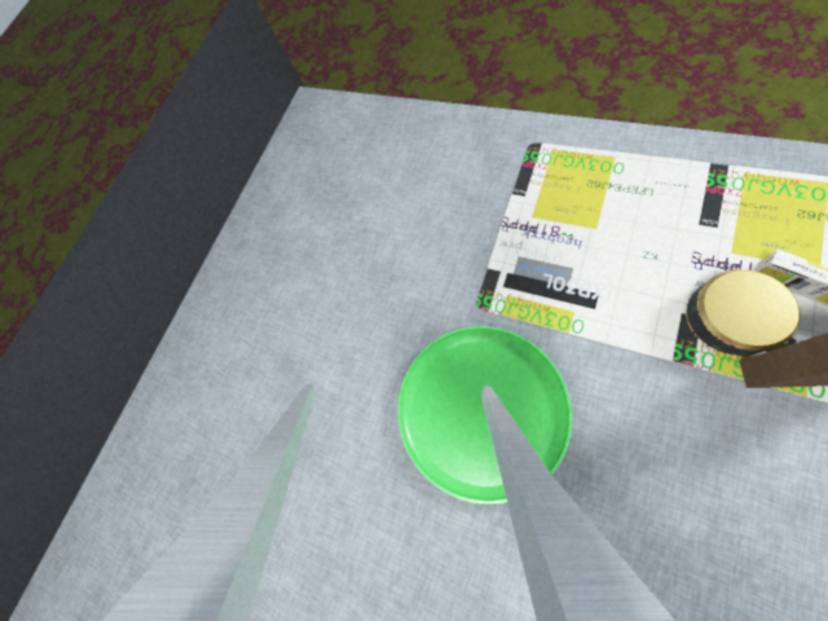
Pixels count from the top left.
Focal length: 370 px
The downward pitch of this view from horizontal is 67°.
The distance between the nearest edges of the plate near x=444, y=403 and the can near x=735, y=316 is 5.8 inches.
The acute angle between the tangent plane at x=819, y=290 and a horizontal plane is 90°.
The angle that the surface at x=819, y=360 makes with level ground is 90°.
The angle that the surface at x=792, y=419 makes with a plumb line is 90°.
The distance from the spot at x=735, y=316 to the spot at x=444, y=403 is 12.1 inches.
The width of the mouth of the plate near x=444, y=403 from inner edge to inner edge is 7.3 inches.
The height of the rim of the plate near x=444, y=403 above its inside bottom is 0.5 inches.
